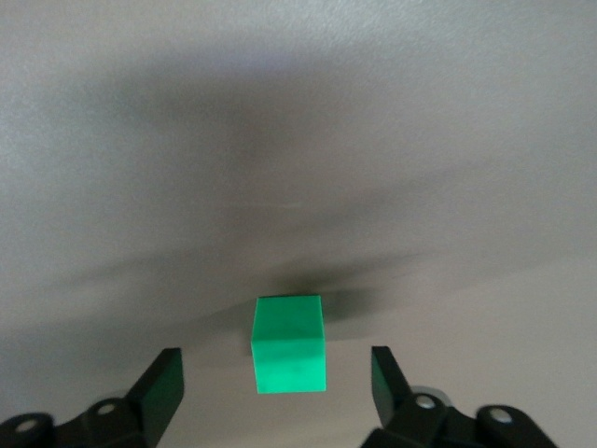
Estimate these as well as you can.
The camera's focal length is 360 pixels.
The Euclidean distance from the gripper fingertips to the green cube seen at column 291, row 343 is 1 centimeter.
